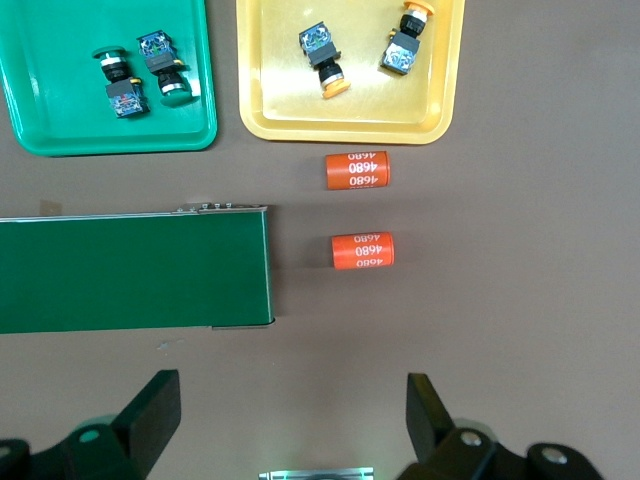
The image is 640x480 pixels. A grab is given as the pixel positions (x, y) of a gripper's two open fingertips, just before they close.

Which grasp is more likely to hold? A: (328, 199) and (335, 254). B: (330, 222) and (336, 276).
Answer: B

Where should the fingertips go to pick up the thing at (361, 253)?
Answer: [[354, 219], [361, 275]]

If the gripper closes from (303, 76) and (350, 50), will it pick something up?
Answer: Yes

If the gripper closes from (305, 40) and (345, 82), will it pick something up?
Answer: No

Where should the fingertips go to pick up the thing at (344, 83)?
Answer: [[305, 73], [347, 51]]

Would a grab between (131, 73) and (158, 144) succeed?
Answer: No

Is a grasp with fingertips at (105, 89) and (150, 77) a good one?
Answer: Yes

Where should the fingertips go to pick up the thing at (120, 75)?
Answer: [[118, 44], [143, 119]]

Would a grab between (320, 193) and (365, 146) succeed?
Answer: No

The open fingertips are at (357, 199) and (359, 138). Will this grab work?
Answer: Yes

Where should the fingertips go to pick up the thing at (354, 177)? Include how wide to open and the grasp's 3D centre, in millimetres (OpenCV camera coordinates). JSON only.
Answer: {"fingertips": [[354, 144], [357, 193]], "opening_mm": 66, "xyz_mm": [44, -96, 516]}

